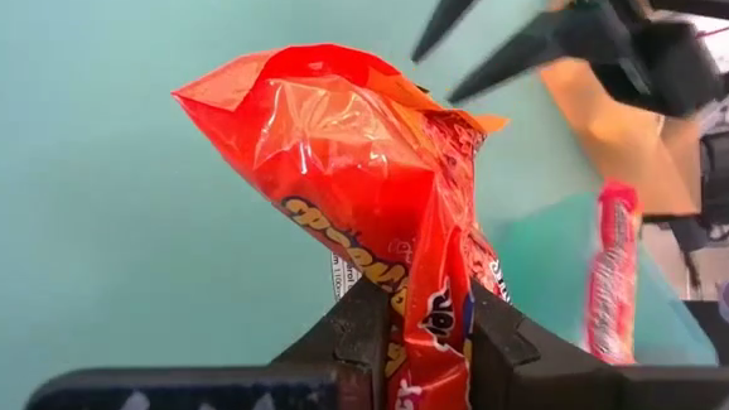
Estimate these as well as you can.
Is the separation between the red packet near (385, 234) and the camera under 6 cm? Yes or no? No.
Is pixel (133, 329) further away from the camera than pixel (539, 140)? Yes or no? No.
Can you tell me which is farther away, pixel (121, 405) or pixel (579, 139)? pixel (579, 139)
